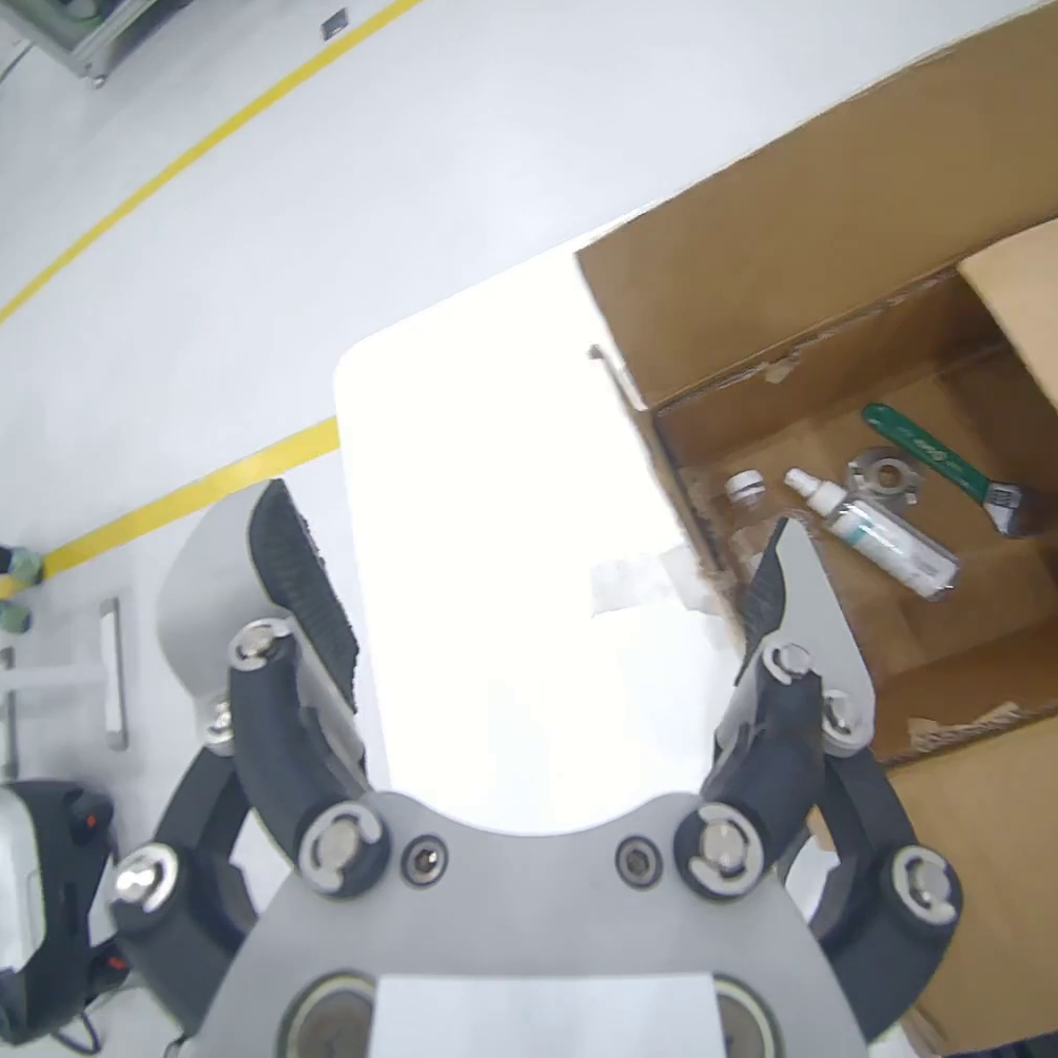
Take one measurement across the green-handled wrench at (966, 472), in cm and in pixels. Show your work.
Real span ≈ 14.4 cm
Edges: (880, 402), (1027, 522)
Span in the image = √((1027 − 880)² + (522 − 402)²) = 190 px
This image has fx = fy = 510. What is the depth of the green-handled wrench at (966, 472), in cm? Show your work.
Distance = focal length × real span / span in the image = 510 × 14.4 / 190 = 38.7 cm
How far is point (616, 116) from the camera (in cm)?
126.5
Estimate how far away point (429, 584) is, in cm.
53.9
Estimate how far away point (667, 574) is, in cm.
45.8
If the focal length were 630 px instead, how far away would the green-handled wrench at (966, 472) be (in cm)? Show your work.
Distance = focal length × real span / span in the image = 630 × 14.4 / 190 = 47.7 cm
